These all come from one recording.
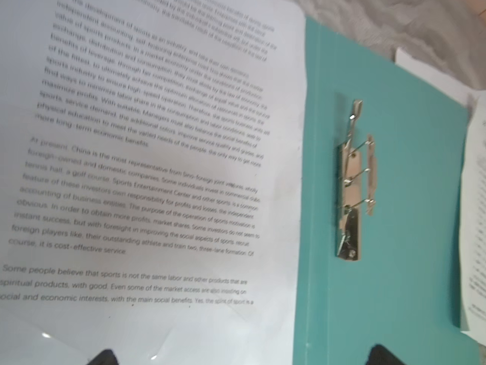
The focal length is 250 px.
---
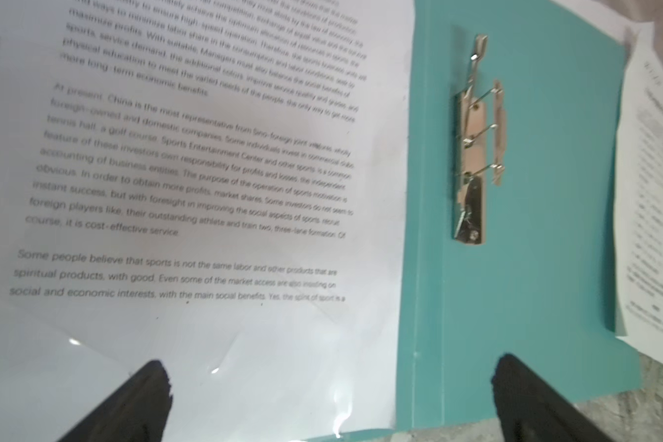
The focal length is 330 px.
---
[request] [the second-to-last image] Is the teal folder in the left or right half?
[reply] right
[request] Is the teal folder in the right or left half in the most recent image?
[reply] right
